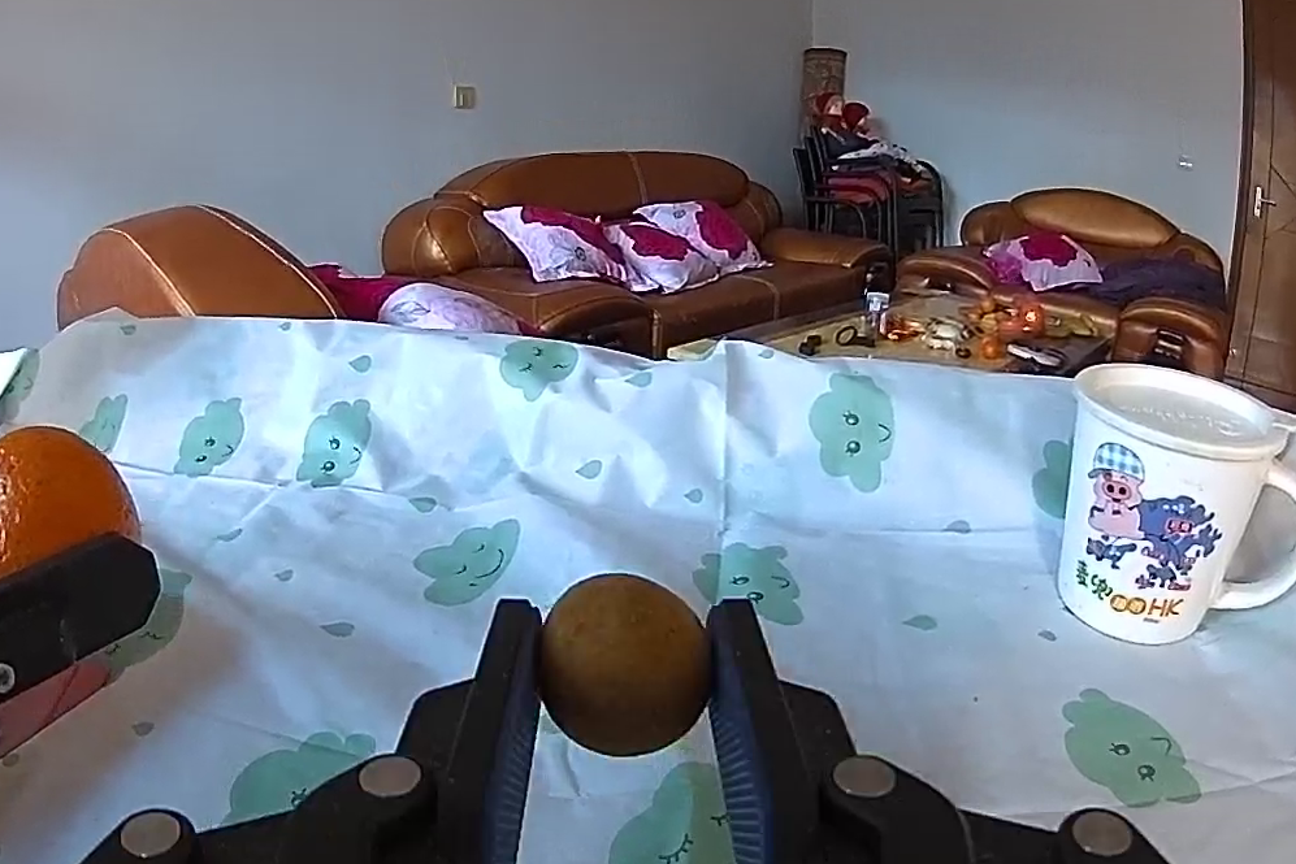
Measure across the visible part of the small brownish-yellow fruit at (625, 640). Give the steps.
Physical span: about 2.7 cm
Edge pixels: (625, 574), (625, 755)
Apparent span = 755 - 574 = 181 px
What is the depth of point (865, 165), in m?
3.91
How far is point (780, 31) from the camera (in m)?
4.15
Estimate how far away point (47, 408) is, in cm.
46.7
